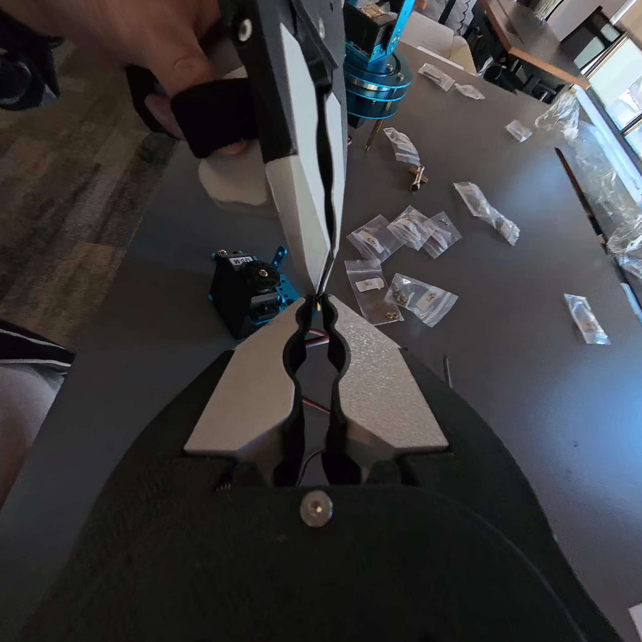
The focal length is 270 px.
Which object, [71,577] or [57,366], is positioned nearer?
[71,577]

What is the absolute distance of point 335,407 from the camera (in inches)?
2.93

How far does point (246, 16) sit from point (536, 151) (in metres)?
0.598

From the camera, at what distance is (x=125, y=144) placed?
1.526 m

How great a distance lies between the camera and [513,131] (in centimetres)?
47.5

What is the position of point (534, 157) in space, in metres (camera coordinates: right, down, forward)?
(0.369, -0.282, 0.465)

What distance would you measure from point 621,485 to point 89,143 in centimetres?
224.2

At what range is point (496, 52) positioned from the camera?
204.0 cm

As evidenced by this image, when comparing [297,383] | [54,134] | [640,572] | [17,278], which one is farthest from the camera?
[54,134]

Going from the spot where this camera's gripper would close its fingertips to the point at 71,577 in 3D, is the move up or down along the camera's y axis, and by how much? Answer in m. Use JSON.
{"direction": "down", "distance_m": 0.056}

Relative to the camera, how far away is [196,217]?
223mm

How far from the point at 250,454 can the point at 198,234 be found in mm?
201

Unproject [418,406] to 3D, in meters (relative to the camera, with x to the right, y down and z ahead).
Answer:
(0.027, 0.024, 0.075)

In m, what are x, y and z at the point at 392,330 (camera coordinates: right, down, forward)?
(0.062, 0.008, 0.234)

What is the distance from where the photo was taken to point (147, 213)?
211mm

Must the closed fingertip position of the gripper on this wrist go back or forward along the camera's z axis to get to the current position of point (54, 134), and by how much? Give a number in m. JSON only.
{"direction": "forward", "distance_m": 1.268}

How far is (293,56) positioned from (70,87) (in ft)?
7.985

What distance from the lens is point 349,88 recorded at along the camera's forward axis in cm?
25.2

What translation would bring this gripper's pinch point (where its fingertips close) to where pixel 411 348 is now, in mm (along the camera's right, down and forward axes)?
(79, 37, 79)

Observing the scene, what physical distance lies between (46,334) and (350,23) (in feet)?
4.593

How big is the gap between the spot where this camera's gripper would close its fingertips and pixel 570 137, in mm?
716

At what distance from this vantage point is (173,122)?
5.56 inches

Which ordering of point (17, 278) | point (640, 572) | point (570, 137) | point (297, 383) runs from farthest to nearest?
1. point (17, 278)
2. point (570, 137)
3. point (640, 572)
4. point (297, 383)

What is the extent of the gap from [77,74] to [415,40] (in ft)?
6.429

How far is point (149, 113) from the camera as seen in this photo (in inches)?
5.73

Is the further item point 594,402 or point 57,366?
point 594,402

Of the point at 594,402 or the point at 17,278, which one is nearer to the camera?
the point at 594,402
